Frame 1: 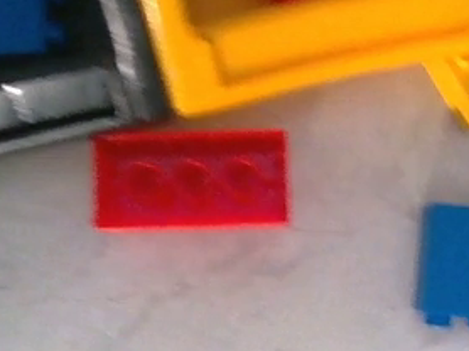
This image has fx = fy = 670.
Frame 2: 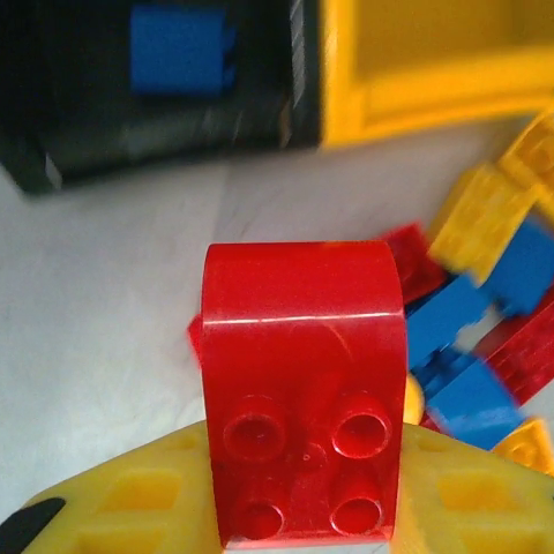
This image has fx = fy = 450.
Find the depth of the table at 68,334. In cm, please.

21.0

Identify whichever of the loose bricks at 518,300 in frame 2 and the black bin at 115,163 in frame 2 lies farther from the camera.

loose bricks

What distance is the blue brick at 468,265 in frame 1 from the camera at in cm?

22.9

